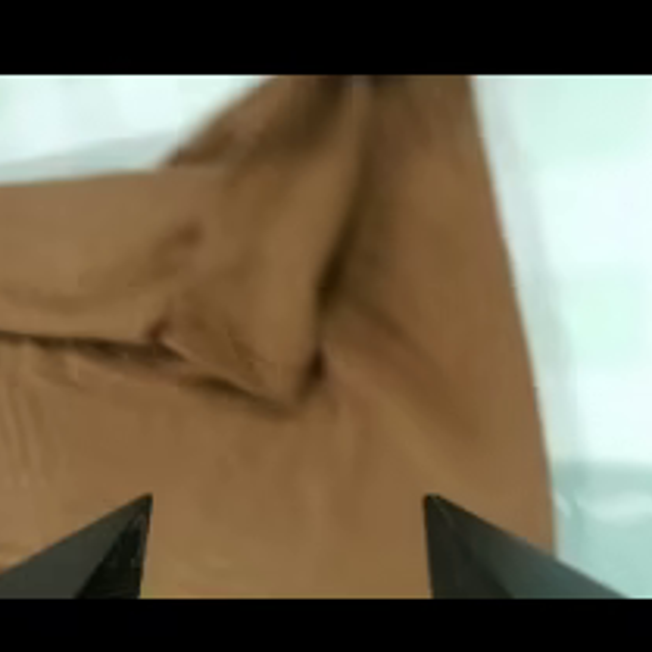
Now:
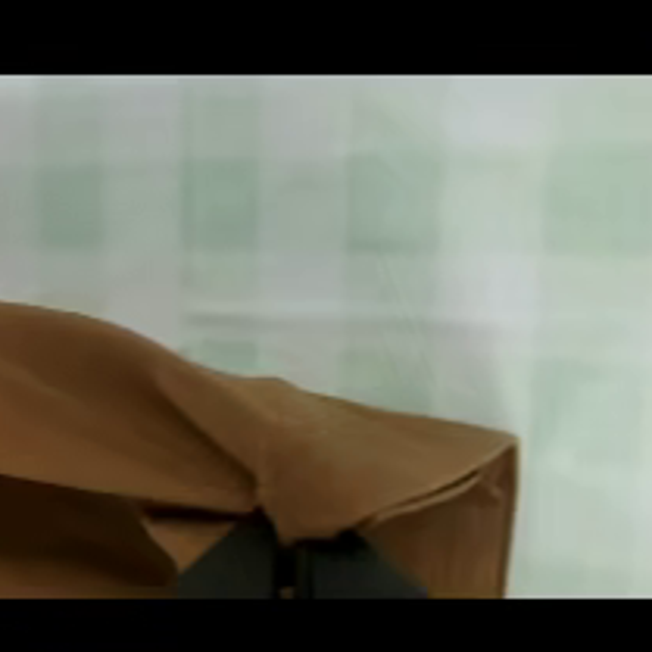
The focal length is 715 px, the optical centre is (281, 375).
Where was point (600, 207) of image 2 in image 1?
out of view
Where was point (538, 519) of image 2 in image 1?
[537, 240]
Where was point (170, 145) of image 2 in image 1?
out of view
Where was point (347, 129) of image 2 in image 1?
out of view
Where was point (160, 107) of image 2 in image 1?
out of view
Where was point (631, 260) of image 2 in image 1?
out of view
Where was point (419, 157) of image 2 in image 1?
out of view
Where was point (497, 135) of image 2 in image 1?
out of view
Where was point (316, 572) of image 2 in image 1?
on the gripper
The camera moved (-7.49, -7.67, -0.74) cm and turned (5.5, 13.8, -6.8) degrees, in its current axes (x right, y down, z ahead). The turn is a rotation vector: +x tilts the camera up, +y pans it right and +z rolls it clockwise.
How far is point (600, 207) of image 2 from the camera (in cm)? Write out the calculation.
Same point in image 1: out of view, so can't triangulate
Depth by eye ≈ 28.2 cm
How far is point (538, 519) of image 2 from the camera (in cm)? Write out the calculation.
Same point in image 1: (537, 240)
Lens distortion: small
Without the rotation = (537, 240) rotated by (-5.5, -13.8, 6.8) degrees = (362, 335)
Parallax in y = 335 - 519 = -184 px
Pixels from centre = 335 - 375 = -40 px
Depth = (focal length · move down - pixels from centre · move ahead) / parallax = (715 · (-7.67) - (-40) · (-0.74)) / (-184) = (-5484.05 - 29.6) / (-184) = -5513.65 / (-184) = 30.0 cm
